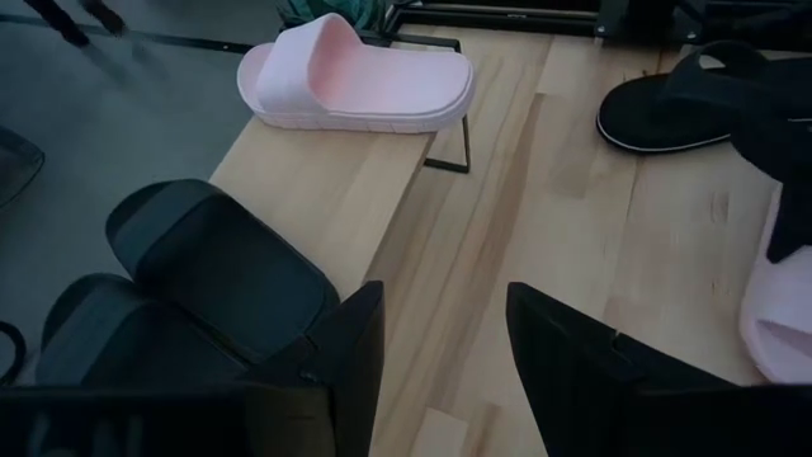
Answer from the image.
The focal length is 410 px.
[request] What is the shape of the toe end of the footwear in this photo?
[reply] Rounded.
[request] tcp to the black slides near (217,272) along the approach axis, how far
Give it in cm. Just the number.
[reply] 17.8
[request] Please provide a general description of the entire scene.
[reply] The photo shows a dimly lit view from a gripper, whose two dark fingers extend inward from the bottom edge over a light wooden surface. Pale pink and dark slide sandals are placed around the scene, some on a wooden board to the left and others toward the right. A grey floor is visible at the upper left, and dark metal framework appears along the top.
[request] How far is the black slides near (217,272) displaced sideways from the gripper fingers (cm)? Just the number. Use signs: + is right.
[reply] -15.2
